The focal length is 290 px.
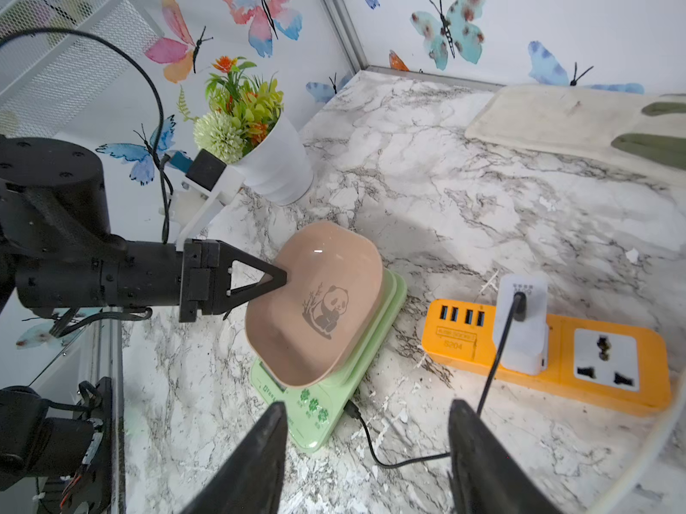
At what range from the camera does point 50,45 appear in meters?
0.446

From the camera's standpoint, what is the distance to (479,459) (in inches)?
2.76

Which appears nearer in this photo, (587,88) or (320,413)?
(320,413)

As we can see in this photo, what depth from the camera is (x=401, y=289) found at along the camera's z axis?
0.291m

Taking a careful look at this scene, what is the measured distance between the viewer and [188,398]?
40.1 centimetres

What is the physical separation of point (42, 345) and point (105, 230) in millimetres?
628

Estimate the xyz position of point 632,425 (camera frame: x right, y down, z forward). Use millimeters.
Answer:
(200, 108, 187)

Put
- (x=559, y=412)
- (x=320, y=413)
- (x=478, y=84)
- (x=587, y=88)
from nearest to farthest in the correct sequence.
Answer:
1. (x=559, y=412)
2. (x=320, y=413)
3. (x=587, y=88)
4. (x=478, y=84)

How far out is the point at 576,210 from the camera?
0.885 ft

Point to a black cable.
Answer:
(495, 362)

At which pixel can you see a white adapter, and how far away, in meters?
(520, 330), 0.176 meters

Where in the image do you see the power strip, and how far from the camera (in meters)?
(448,343), 0.218 meters

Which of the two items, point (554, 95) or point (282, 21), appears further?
point (282, 21)

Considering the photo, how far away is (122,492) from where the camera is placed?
1.251 feet

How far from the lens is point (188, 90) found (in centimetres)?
56.1

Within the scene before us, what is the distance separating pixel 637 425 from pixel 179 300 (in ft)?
1.166

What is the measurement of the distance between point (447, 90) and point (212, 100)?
0.355 meters

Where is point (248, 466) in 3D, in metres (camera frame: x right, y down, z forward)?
(-0.022, 0.046, 0.069)

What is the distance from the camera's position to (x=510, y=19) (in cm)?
36.0

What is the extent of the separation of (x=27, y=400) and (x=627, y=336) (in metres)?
0.619
